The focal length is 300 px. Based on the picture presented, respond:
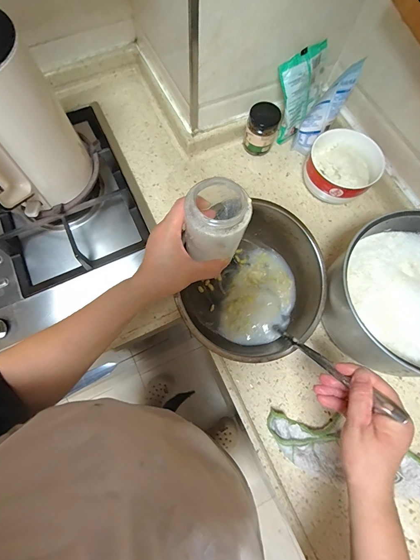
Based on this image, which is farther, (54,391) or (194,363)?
(194,363)

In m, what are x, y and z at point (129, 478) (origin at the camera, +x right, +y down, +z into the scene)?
(-0.067, 0.163, 0.251)

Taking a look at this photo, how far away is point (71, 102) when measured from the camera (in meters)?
0.665

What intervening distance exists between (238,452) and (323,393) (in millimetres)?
970

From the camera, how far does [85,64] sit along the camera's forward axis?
631 millimetres

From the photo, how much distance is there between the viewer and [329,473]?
0.446m

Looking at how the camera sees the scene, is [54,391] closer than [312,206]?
Yes

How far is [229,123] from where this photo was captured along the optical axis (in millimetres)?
587

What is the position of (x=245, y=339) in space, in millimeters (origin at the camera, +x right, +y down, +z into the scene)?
(56, 93, 481)

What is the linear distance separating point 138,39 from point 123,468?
2.650ft

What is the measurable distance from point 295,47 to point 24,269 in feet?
2.038

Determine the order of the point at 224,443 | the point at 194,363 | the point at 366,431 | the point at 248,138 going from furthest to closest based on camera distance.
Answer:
the point at 194,363
the point at 224,443
the point at 248,138
the point at 366,431

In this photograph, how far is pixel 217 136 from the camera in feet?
1.964

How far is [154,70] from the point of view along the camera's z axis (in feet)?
2.026

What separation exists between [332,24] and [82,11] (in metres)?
0.488

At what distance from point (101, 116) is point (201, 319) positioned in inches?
19.58

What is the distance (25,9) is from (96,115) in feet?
0.677

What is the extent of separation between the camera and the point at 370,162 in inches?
21.92

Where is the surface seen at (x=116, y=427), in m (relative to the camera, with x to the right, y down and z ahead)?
(-0.091, 0.142, 0.293)

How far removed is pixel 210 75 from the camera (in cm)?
47.7

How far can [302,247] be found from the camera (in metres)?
0.480

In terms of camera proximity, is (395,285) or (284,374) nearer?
(395,285)

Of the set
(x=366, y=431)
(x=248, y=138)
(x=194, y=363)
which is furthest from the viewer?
(x=194, y=363)
